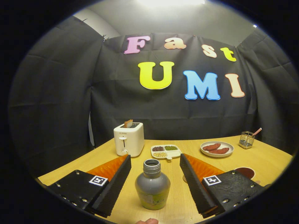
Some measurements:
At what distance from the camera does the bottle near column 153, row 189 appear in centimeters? 11 cm
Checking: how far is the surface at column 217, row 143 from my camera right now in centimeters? 47 cm
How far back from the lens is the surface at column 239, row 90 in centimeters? 68 cm
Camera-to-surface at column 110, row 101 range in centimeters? 80 cm
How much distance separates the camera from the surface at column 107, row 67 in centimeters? 80 cm
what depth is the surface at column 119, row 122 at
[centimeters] 79 cm
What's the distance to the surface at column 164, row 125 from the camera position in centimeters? 75 cm
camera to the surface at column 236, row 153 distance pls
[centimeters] 33 cm
